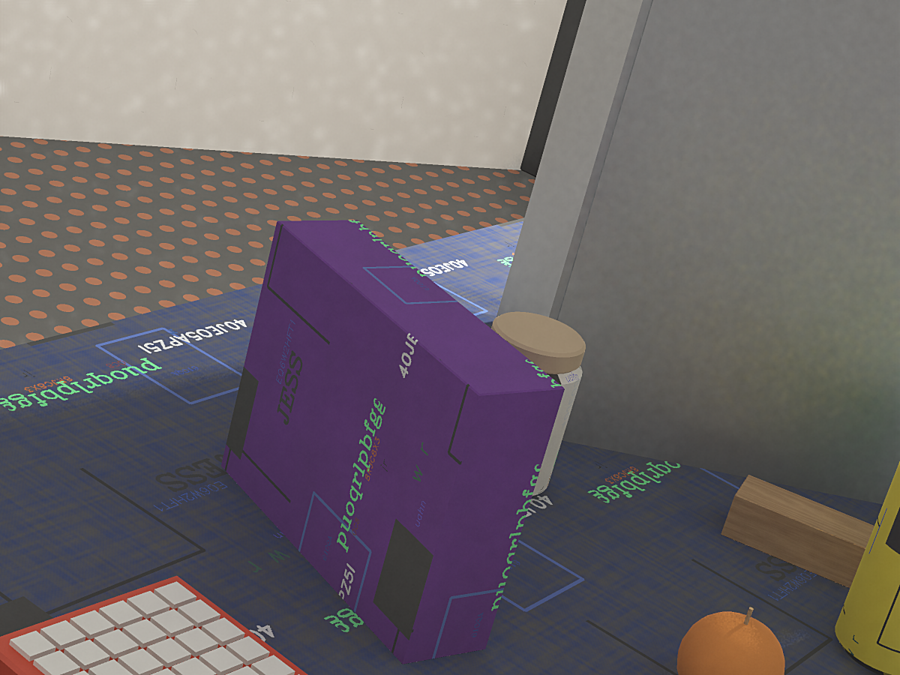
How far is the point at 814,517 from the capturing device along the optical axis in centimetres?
125.8

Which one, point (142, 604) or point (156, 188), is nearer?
point (142, 604)

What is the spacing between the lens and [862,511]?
1359 millimetres

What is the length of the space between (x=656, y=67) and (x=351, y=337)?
0.31 metres

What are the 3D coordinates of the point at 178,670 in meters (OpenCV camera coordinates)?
(-0.136, 0.166, 0.954)

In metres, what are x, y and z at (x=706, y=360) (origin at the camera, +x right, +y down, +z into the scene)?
(0.178, 0.016, 1.321)

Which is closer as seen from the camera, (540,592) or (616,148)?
(540,592)

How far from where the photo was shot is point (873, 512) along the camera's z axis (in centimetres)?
136.2

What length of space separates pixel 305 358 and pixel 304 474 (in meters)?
0.07

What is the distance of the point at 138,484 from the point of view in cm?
114.2

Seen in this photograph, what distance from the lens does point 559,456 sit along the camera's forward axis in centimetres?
131.8

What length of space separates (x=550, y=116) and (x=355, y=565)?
310.8cm

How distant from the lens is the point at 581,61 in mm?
1374

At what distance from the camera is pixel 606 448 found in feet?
4.42

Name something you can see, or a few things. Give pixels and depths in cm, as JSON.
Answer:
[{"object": "box", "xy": [388, 436], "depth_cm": 103.8}]

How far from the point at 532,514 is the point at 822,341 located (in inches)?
9.84

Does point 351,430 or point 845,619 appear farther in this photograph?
point 845,619

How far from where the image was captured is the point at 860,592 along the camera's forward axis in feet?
3.78
